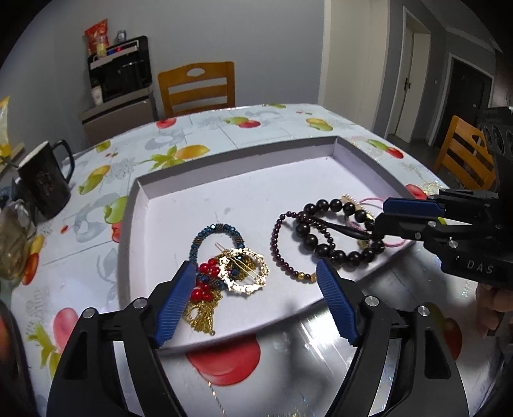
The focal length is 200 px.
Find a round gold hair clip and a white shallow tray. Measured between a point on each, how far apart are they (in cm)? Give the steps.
Round gold hair clip: at (234, 255), depth ≈ 16.0 cm
White shallow tray: at (243, 189), depth ≈ 23.4 cm
Offset in the image plane ≈ 6.3 cm
Depth offset = 23.4 - 16.0 = 7.4 cm
Distance = √(offset in the image plane² + depth offset²) = √(6.3² + 7.4²) = 9.7 cm
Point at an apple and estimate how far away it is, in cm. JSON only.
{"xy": [252, 123], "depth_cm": 40.5}
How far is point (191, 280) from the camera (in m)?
0.107
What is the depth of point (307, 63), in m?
1.178
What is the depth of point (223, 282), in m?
0.145
